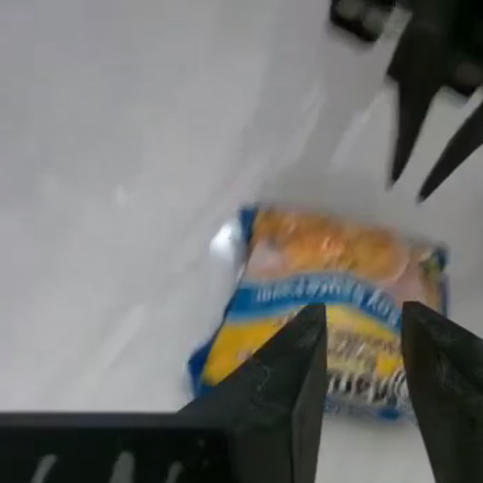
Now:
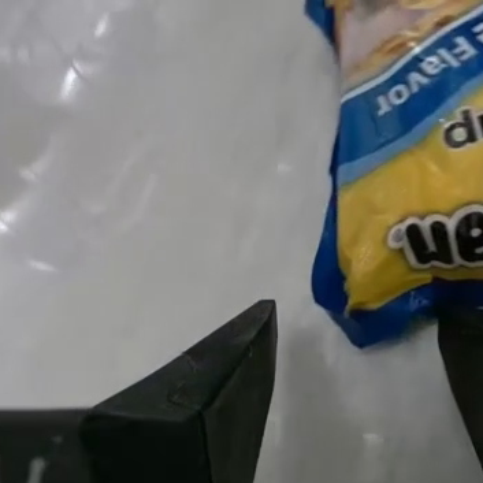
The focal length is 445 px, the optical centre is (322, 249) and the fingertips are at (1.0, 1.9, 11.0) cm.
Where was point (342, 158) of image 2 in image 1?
[231, 309]
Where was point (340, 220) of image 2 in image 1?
[217, 338]
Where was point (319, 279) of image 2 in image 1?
[195, 360]
